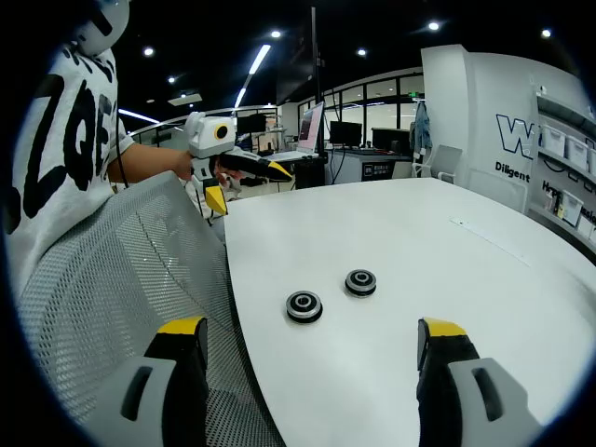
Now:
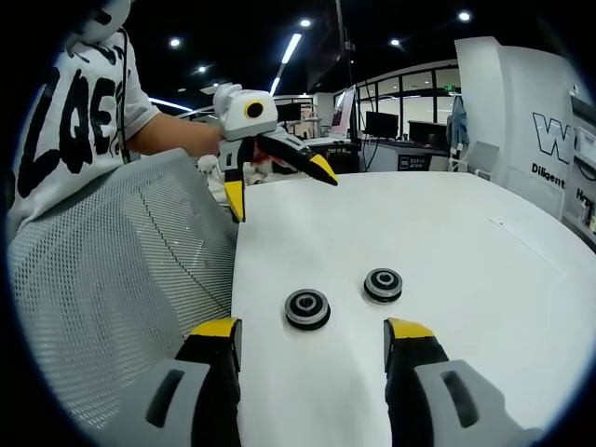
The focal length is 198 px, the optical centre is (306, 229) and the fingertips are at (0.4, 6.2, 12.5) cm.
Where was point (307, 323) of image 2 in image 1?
[305, 317]
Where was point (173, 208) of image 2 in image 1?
[168, 228]
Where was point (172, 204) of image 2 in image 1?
[167, 224]
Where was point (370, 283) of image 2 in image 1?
[350, 281]
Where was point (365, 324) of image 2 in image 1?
[351, 315]
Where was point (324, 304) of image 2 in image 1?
[317, 302]
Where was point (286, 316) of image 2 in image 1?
[287, 312]
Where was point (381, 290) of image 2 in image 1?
[359, 286]
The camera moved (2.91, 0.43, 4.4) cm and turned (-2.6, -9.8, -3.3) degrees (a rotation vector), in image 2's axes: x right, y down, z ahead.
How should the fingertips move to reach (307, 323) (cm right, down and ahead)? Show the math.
In image 1: (305, 317)
Lens distortion: small
Corrected for the turn = (305, 317) rotated by (2.6, 9.8, 3.3) degrees = (334, 308)
Shift in x = 334 - 307 = 27 px
Pixels from centre = 334 - 306 = 28 px
Depth = (focal length * move right - pixels from centre * move ahead) / shift = (198 * 2.91 - 28 * 4.4) / 27 = (576.18 - 123.2) / 27 = 452.98 / 27 = 16.8 cm
Right of the camera ≈ 0.1 cm
Down from the camera ≈ 8.7 cm
Offset = (right, down, depth) - fingertips = (0.1, 8.7, 16.8) - (0.4, 6.2, 12.5) = (-0.3, 2.5, 4.3) cm
Would closing now pinch that exact spot? no
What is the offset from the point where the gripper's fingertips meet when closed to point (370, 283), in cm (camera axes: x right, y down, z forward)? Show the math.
In image 1: (350, 281)
Lens distortion: too large to triangulate
Estimated depth ≈ 20.0 cm
Right of the camera ≈ 6.8 cm
Down from the camera ≈ 5.8 cm
Offset = (right, down, depth) - fingertips = (6.8, 5.8, 20.0) - (0.4, 6.2, 12.5) = (6.4, -0.4, 7.5) cm
Would closing now pinch that exact spot? no
